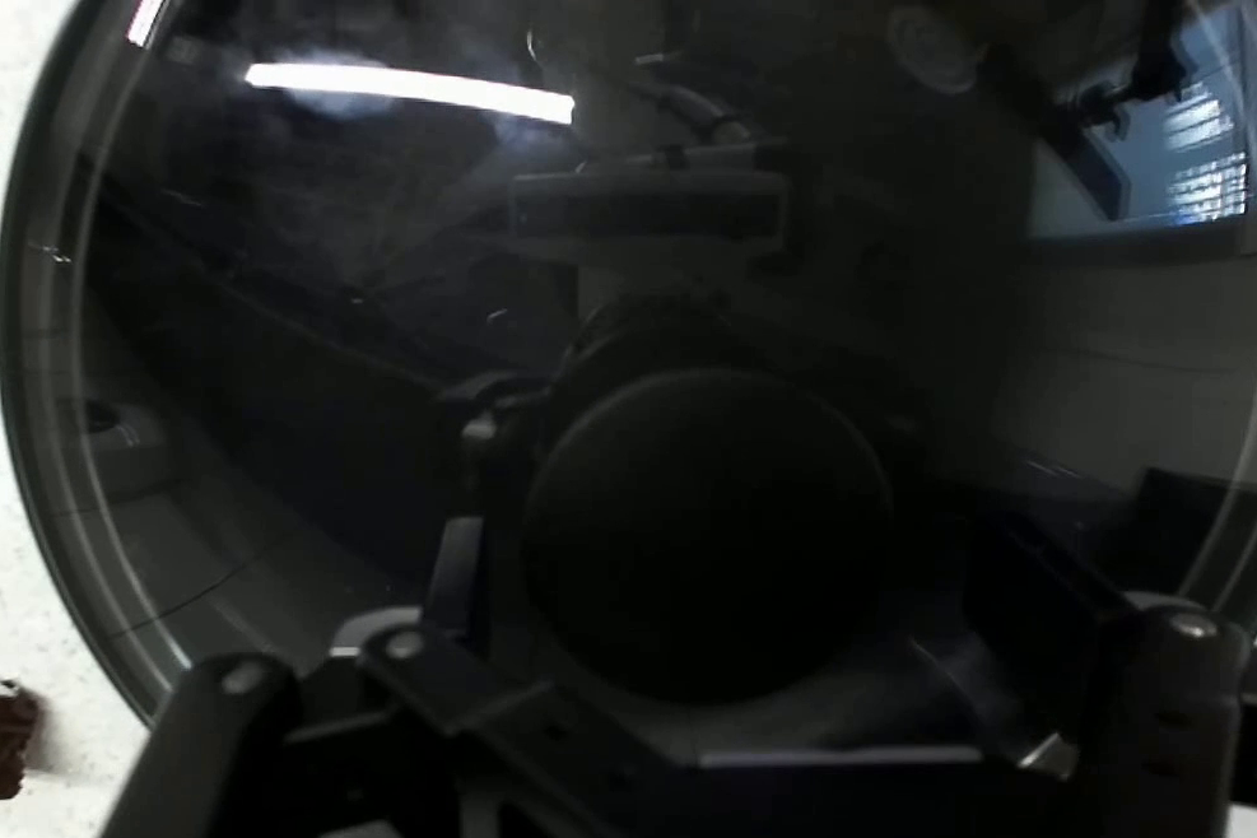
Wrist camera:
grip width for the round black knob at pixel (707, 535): 52 millimetres
